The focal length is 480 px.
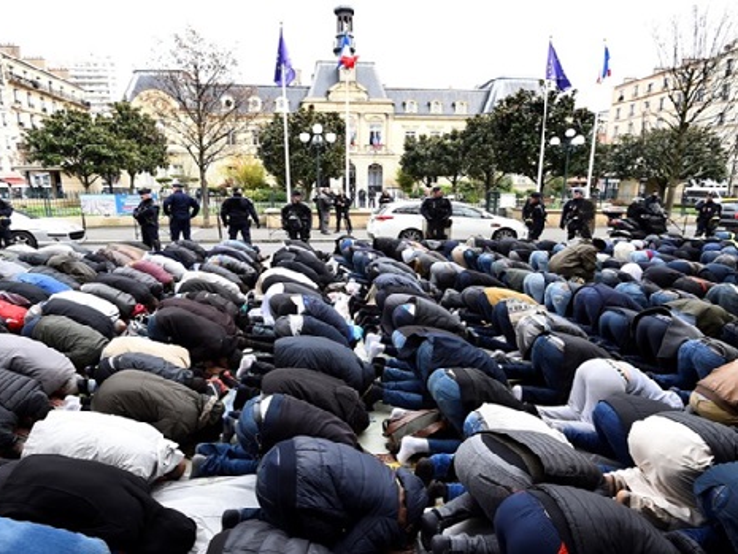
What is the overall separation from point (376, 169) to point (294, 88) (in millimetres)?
12297

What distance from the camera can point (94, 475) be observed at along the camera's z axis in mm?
2097

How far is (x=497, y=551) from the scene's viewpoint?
2210 mm

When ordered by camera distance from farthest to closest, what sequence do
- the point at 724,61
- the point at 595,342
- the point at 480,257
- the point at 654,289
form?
the point at 724,61 > the point at 480,257 > the point at 654,289 > the point at 595,342

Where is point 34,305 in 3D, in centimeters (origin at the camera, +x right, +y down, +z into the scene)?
(-359, 31, 505)

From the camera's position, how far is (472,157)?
34124 mm

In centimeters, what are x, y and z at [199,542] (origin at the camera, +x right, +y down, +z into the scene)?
(-91, 142, 255)

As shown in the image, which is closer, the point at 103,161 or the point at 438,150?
the point at 103,161

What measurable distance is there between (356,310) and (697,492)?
4725mm

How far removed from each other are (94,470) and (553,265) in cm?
714

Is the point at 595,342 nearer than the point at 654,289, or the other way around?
the point at 595,342

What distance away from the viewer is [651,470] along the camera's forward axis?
2.69 meters

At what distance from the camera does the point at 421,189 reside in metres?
41.9

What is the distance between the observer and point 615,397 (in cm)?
318

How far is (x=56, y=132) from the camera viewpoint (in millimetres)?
23723

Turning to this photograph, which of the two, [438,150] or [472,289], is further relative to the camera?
[438,150]

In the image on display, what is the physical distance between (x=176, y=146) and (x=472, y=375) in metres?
51.5

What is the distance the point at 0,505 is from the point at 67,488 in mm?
238

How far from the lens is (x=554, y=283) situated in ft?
20.5

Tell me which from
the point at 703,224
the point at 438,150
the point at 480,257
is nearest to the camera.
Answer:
the point at 480,257

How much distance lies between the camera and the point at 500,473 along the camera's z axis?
2.36 meters

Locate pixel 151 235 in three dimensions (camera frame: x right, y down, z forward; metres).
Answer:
(-5.31, -1.01, 11.58)

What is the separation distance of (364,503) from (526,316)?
3.11 meters
